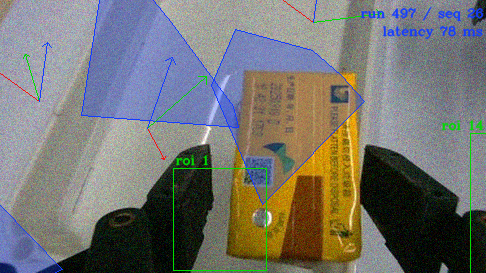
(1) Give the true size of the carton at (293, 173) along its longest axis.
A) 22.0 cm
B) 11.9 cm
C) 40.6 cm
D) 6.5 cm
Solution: D) 6.5 cm
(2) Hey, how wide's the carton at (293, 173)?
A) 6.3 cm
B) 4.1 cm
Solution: B) 4.1 cm
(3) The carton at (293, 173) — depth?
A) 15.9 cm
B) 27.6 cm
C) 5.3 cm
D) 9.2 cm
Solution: D) 9.2 cm
